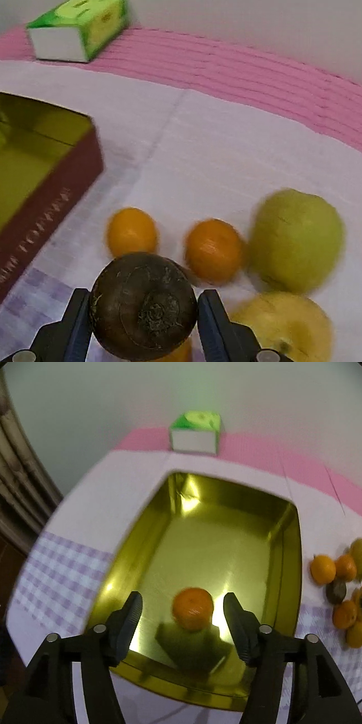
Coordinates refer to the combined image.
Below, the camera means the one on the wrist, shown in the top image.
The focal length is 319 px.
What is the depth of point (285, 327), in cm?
14.4
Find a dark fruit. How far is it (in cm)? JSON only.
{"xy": [144, 305], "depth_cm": 10.6}
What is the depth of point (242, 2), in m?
0.338
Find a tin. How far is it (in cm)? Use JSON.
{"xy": [23, 228], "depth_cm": 20.5}
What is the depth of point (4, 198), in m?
0.264
